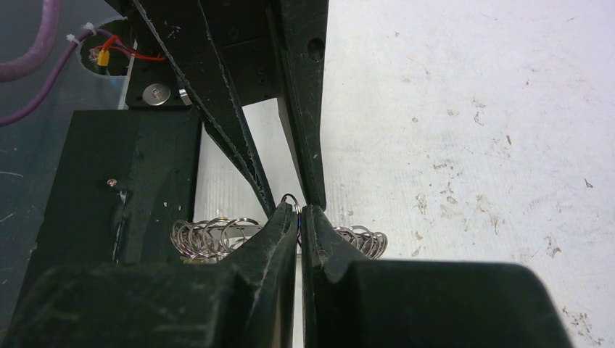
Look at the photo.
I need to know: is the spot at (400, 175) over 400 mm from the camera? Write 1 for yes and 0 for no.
0
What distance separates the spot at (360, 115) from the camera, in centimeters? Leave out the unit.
36.0
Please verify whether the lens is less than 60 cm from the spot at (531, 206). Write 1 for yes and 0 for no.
1
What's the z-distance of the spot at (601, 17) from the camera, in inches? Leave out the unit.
18.0
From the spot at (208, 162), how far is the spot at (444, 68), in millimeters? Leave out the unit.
311
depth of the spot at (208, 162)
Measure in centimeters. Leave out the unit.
32.5
